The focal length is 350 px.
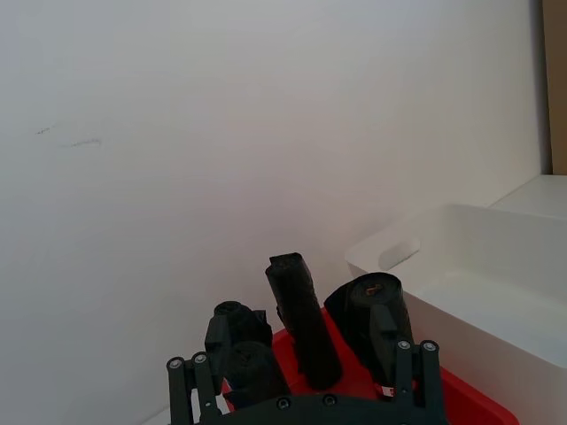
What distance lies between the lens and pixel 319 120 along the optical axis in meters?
0.512

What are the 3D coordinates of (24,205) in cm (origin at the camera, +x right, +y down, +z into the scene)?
(-27.1, -0.2, 36.0)

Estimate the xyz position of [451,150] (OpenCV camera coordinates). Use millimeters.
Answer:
(310, -105, 648)

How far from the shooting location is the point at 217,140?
44.7 cm

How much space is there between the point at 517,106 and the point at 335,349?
657mm

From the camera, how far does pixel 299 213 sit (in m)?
0.513

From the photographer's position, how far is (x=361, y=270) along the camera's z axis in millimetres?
412

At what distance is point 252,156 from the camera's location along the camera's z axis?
47.1cm

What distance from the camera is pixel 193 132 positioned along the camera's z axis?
0.432m

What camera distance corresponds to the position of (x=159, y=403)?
444 millimetres

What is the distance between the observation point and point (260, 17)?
17.83 inches

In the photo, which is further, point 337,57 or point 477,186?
point 477,186

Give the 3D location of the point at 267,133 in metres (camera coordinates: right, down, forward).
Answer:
(-0.024, -0.101, 0.477)

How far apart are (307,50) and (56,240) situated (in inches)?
15.65

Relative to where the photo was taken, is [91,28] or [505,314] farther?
[505,314]

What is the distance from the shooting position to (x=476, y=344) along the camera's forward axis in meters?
0.285

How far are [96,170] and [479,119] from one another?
0.670 meters

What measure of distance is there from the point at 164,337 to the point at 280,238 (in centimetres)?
20.0

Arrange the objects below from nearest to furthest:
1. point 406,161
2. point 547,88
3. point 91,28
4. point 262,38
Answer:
1. point 91,28
2. point 262,38
3. point 406,161
4. point 547,88

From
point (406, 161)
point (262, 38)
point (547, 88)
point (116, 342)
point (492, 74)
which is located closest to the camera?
point (116, 342)

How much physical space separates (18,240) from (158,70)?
0.781 feet

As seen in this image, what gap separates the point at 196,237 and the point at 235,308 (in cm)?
15.2

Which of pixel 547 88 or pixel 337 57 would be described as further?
pixel 547 88
